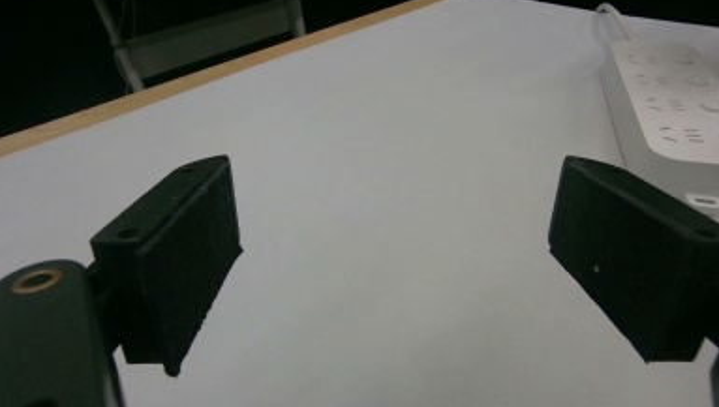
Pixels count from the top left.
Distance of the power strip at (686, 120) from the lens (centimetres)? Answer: 27.0 cm from the camera.
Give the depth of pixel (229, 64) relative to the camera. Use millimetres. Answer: About 534 mm.
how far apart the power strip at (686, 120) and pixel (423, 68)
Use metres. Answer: That's roughly 0.256 m.
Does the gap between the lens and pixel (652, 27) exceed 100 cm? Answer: No
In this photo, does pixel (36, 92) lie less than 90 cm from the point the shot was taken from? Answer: No
